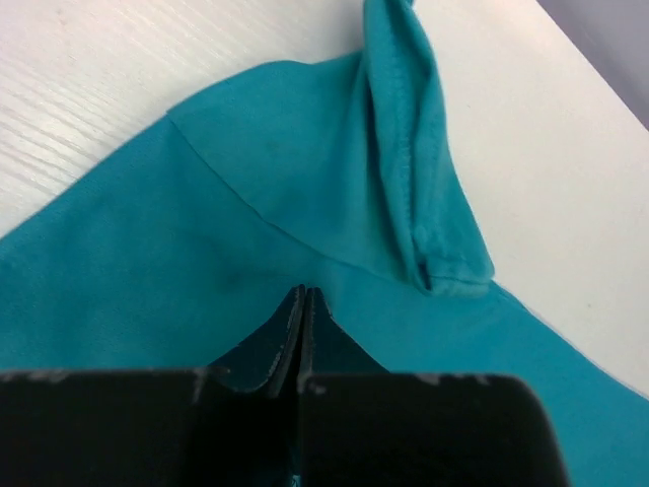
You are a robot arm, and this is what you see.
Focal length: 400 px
I need to know if the point at x=439, y=193 is closer than 38 centimeters to the camera. Answer: Yep
Nearer to camera: the point at x=366, y=39, or the point at x=489, y=197? Answer: The point at x=366, y=39
distance camera the point at x=598, y=453
Use cm. Answer: ~26.6 centimeters
